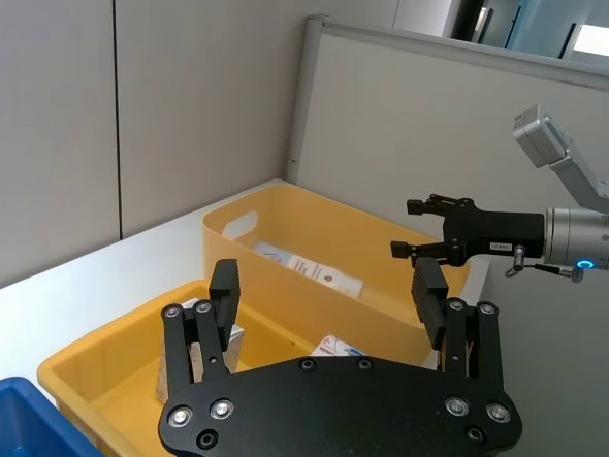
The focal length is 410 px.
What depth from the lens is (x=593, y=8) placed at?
1.921 metres

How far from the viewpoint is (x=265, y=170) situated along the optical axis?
36.63 inches

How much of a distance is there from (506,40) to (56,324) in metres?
2.372

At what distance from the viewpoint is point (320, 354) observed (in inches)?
13.20

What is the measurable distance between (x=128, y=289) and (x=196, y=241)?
0.162 m

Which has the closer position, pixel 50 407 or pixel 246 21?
pixel 50 407

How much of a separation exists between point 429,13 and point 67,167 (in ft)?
4.379

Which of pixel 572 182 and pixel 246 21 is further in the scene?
pixel 246 21

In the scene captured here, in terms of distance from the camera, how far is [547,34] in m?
2.045

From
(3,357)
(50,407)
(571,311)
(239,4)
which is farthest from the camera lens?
(571,311)

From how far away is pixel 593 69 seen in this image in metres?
0.574

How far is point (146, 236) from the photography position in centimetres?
64.5

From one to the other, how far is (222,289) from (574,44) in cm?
248.2

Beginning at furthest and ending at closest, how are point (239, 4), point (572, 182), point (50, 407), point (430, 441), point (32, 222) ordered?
point (239, 4) → point (32, 222) → point (572, 182) → point (50, 407) → point (430, 441)

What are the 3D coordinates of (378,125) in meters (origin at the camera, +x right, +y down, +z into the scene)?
(0.147, -0.205, 0.803)

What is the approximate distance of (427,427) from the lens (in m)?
0.109

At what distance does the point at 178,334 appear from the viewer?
0.487 feet

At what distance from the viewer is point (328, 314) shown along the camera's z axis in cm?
40.7

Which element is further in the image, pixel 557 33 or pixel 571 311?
pixel 557 33

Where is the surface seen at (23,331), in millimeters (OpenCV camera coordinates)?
(-287, 105, 419)

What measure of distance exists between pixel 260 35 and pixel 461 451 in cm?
72.2

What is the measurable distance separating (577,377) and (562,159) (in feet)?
1.955

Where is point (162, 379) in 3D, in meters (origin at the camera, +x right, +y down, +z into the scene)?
(-0.126, 0.134, 0.365)
